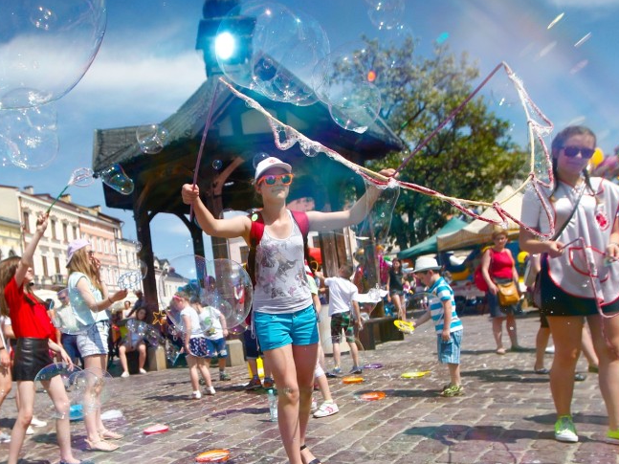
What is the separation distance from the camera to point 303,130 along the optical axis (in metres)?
11.4

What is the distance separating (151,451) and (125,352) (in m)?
8.49

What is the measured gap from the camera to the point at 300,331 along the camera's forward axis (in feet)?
11.5

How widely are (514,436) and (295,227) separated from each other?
6.50ft

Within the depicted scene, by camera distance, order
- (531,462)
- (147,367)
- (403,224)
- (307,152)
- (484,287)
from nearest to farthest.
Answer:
(531,462), (307,152), (484,287), (147,367), (403,224)

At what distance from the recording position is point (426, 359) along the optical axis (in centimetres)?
902

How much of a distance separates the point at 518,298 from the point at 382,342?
4913mm

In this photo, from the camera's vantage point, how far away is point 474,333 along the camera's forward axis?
485 inches

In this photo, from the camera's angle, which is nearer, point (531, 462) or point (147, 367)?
point (531, 462)

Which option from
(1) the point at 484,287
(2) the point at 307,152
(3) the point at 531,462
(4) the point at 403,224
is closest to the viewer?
(3) the point at 531,462

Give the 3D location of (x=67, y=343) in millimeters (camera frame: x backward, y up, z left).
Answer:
(-9030, -1648, 3564)

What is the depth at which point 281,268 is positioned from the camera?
3526mm

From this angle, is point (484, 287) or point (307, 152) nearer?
point (307, 152)

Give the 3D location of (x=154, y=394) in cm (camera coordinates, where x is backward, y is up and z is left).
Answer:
(-850, -225, 214)

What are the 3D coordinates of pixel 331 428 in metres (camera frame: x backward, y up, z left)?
(-4.89, -1.54, -0.17)

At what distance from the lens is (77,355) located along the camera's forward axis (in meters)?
9.59

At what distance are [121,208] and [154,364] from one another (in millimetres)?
3800

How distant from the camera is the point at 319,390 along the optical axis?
269 inches

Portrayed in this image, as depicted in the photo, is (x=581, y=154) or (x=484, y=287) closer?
(x=581, y=154)

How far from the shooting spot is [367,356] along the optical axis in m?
10.5

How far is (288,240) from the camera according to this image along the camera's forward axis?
358cm

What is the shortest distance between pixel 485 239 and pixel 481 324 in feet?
13.2

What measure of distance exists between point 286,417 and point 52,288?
38.7 m
